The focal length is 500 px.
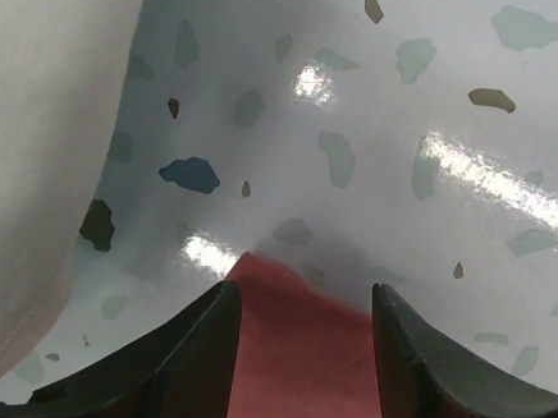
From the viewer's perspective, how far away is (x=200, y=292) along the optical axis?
0.172 meters

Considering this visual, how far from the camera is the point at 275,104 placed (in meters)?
0.156

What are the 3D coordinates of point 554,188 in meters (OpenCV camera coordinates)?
(0.084, -0.006, 0.143)

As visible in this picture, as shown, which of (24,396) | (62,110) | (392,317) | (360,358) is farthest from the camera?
(24,396)

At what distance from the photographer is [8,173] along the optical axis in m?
0.085

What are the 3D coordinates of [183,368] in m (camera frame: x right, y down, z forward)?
(-0.017, 0.029, 0.092)

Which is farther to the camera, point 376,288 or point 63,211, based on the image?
point 376,288

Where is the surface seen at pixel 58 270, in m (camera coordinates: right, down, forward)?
(-0.048, 0.013, 0.114)

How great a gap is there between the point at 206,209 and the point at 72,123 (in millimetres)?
82

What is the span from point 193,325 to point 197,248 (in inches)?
2.42

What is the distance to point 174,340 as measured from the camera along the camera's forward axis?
10.0cm

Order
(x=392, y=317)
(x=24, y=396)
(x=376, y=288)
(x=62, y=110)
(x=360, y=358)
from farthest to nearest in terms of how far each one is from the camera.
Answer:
(x=24, y=396)
(x=360, y=358)
(x=376, y=288)
(x=392, y=317)
(x=62, y=110)

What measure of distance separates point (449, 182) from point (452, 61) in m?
0.036

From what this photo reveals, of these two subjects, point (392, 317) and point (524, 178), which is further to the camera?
point (524, 178)

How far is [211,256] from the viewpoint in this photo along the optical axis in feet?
0.553

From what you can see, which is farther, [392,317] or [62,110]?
[392,317]

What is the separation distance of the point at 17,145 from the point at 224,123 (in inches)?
3.27

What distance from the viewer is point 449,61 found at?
14.4 centimetres

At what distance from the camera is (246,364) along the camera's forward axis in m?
0.173

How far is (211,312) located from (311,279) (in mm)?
53

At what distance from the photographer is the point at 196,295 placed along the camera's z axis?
17.2cm

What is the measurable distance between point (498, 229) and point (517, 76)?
4.7 cm

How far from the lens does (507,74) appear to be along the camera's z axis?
14.1 cm
